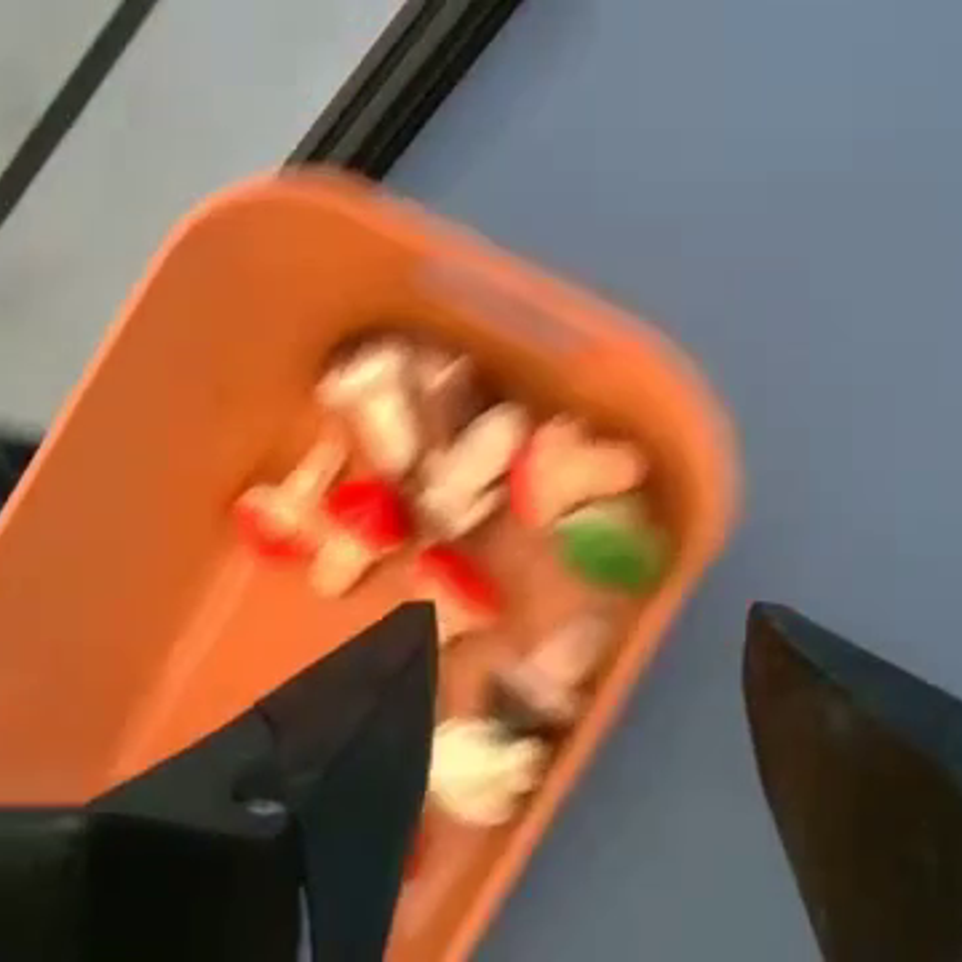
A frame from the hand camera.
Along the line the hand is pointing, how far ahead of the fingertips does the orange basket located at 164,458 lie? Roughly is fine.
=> 124 millimeters
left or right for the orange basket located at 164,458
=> left
